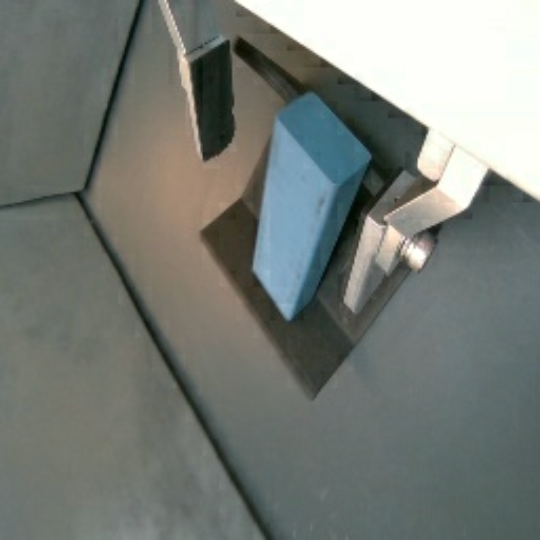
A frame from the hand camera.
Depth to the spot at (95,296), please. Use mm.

345 mm

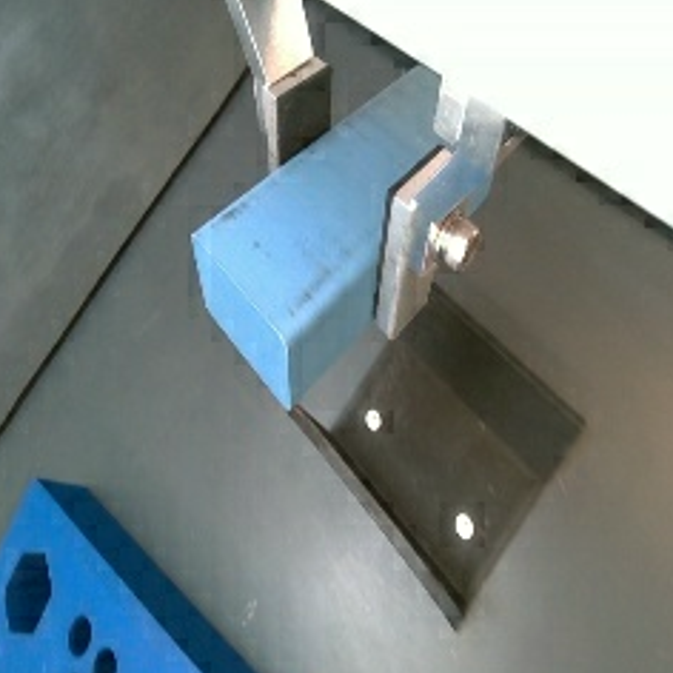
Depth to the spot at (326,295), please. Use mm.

125 mm

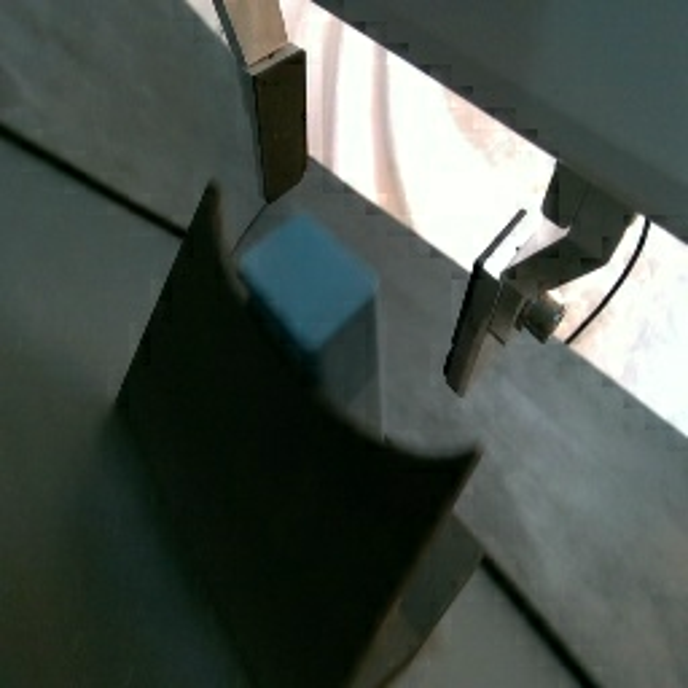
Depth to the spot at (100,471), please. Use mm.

135 mm

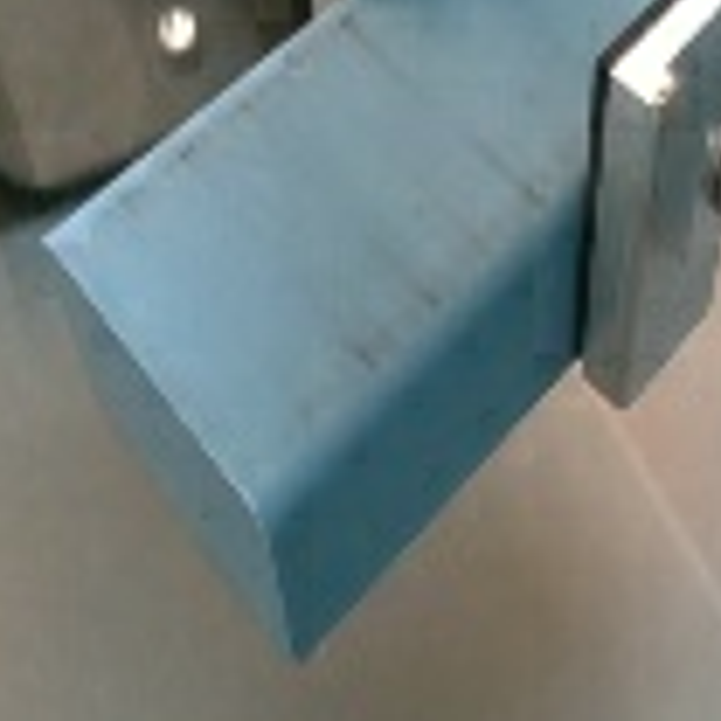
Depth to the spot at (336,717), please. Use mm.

211 mm

